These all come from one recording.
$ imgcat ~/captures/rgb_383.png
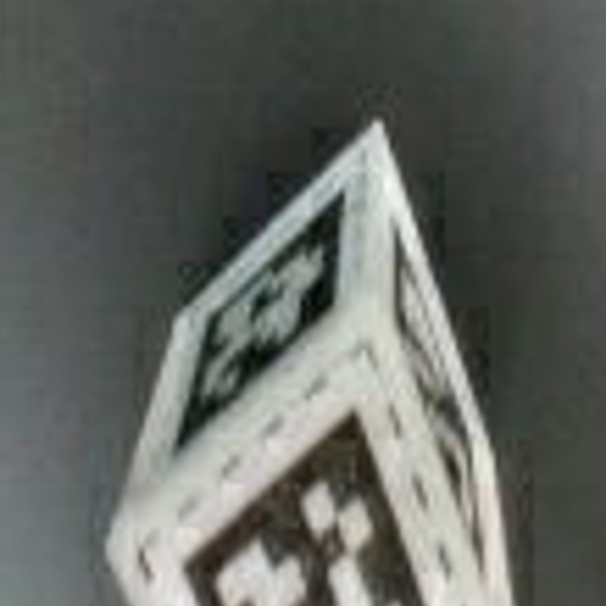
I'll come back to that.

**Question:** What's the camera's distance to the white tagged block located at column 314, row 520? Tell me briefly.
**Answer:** 3.3 inches.

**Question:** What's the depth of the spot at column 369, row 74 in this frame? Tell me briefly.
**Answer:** Somewhere near 4.2 inches.

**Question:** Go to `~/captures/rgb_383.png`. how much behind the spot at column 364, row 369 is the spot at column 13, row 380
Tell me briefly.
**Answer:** Looks like 1.5 inches.

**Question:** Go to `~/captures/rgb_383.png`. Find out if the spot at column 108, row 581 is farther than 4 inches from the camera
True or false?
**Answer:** True

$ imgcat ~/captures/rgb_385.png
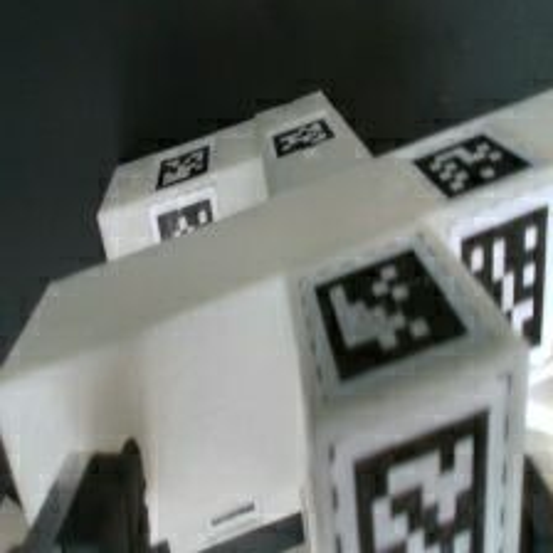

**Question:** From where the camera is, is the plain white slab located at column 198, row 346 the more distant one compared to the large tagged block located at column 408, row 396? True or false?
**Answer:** True

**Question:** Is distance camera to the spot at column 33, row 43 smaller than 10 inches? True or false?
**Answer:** True

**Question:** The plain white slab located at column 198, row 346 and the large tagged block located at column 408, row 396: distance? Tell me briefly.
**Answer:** About 1.7 inches apart.

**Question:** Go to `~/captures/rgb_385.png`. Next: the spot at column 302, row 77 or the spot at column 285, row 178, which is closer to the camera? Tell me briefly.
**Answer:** The spot at column 285, row 178 is closer to the camera.

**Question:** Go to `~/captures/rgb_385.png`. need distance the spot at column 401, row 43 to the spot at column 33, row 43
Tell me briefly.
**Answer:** About 6.0 inches, straight-line.

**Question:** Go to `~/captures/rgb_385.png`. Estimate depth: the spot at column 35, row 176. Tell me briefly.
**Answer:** Roughly 6.5 inches from the viewpoint.

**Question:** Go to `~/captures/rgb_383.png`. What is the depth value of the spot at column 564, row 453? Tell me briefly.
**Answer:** 4.5 inches from the camera.

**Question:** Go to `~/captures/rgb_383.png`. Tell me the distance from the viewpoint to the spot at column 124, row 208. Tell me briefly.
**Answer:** 4.4 inches from the camera.

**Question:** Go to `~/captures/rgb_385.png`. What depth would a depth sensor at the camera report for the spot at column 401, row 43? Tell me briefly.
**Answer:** It's roughly 6.8 inches from the lens.

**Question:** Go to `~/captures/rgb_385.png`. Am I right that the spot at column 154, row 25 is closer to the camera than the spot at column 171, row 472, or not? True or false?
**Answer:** False

